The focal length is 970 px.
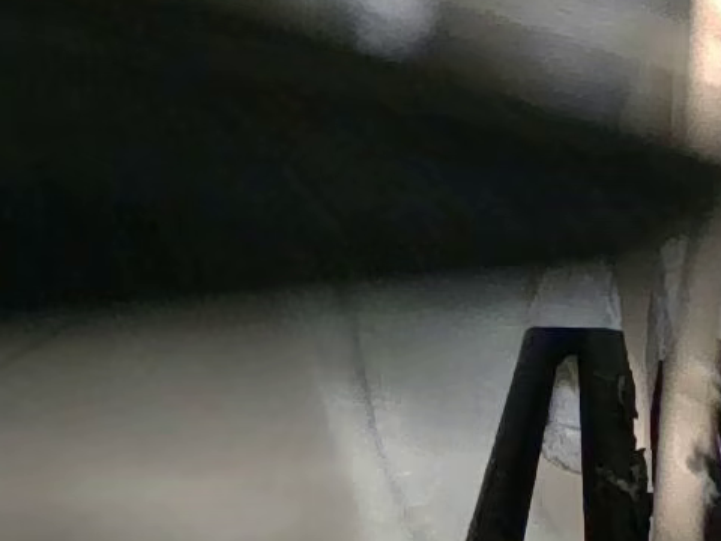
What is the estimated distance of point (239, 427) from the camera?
1.110 m

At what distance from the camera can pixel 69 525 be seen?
1.112 meters

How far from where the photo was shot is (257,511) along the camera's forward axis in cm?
104.8

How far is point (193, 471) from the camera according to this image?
43.45 inches

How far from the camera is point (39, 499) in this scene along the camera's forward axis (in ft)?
3.764

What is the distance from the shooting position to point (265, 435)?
43.06 inches

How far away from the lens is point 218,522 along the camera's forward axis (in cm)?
105.3

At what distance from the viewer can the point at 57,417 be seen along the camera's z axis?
3.922 feet

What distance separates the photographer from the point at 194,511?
1073mm
